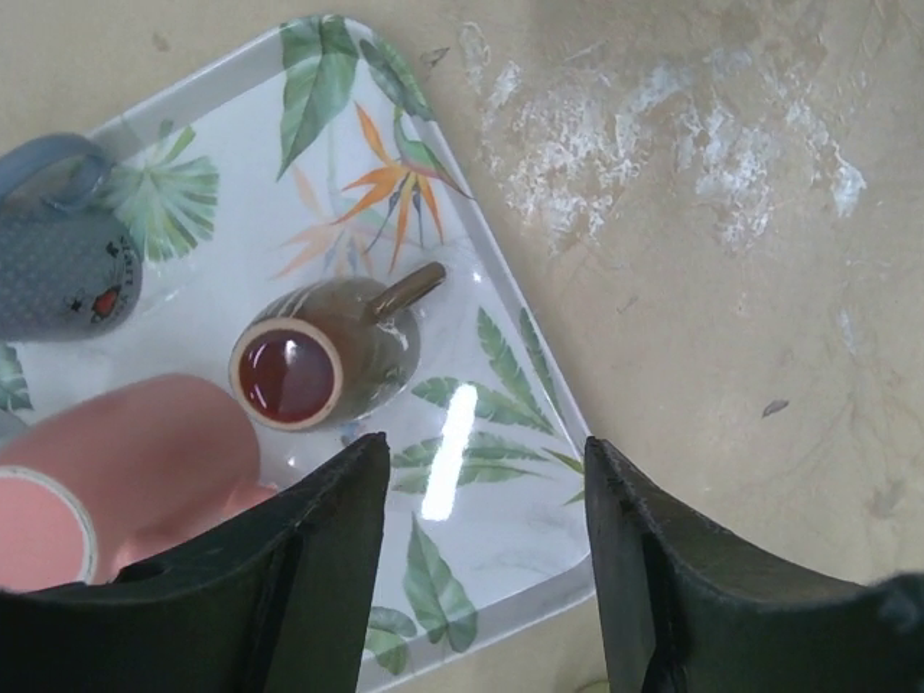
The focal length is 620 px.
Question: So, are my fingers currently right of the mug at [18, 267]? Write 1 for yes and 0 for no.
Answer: 1

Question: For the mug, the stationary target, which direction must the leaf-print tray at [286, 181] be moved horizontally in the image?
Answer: left

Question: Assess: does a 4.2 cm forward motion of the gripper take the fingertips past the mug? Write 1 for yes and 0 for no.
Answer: 0

